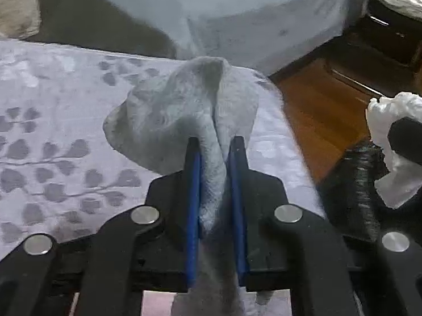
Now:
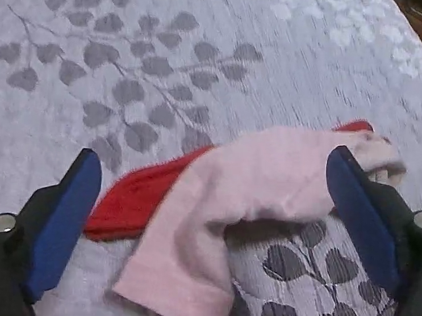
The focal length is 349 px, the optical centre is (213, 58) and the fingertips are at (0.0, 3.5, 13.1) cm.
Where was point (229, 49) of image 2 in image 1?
[113, 175]
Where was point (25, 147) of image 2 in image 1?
out of view
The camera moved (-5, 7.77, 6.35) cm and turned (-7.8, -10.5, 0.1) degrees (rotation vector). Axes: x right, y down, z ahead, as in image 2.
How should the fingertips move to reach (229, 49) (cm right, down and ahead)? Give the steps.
Same point in image 1: (113, 175)
Lens distortion: too large to triangulate
Estimated depth ≈ 28.1 cm
Right of the camera = (x - centre x) · depth / focal length = (229 - 213) · 28.1 / 349 = 1.3 cm
Down from the camera = (y - centre y) · depth / focal length = (49 - 58) · 28.1 / 349 = -0.7 cm
From the fingertips = (right, down, depth) - fingertips = (1.3, -0.7, 28.1) - (0.0, 3.5, 13.1) = (1.3, -4.2, 15.0) cm
Between the fingers? no
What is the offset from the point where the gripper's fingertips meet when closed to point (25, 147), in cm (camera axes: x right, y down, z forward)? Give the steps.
Same point in image 1: out of view, so can't triangulate
Estimated depth ≈ 18.3 cm
Right of the camera ≈ -11.3 cm
Down from the camera ≈ 5.4 cm
From the fingertips = (right, down, depth) - fingertips = (-11.3, 5.4, 18.3) - (0.0, 3.5, 13.1) = (-11.3, 1.9, 5.2) cm
Between the fingers? no
